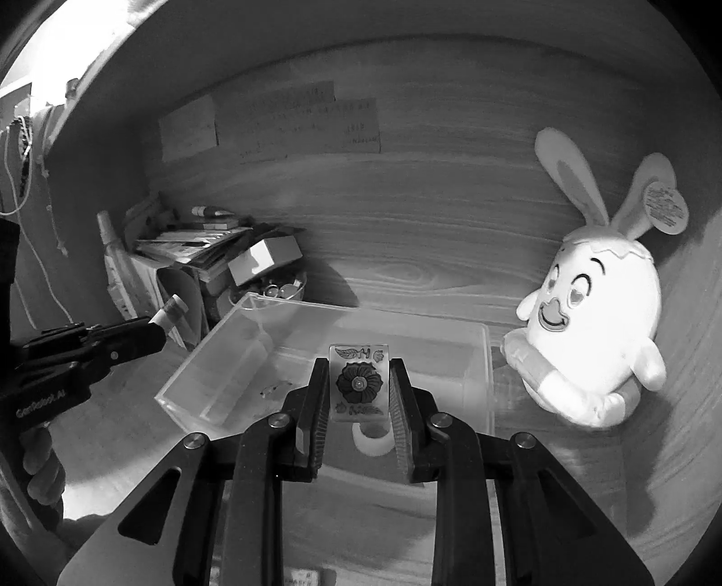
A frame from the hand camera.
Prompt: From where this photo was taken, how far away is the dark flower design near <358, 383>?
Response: The estimated depth of the dark flower design near <358, 383> from the camera is 116 mm.

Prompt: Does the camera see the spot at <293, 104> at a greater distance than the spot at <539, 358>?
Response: yep

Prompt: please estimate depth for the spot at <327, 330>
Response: The distance between the lens and the spot at <327, 330> is 293 mm.

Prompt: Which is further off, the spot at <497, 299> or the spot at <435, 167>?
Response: Of the spot at <497, 299> and the spot at <435, 167>, the more remote from the camera is the spot at <497, 299>.

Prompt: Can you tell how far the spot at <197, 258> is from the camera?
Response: The estimated depth of the spot at <197, 258> from the camera is 293 mm.

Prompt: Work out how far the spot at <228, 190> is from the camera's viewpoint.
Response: The scene depth at the spot at <228, 190> is 364 mm.

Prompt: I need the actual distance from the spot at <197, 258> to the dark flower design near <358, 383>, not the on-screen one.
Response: Taking depth into account, the spot at <197, 258> and the dark flower design near <358, 383> are 274 mm apart.

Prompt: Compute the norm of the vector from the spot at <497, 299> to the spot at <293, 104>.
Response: As the crow flies, the spot at <497, 299> to the spot at <293, 104> is 348 mm.

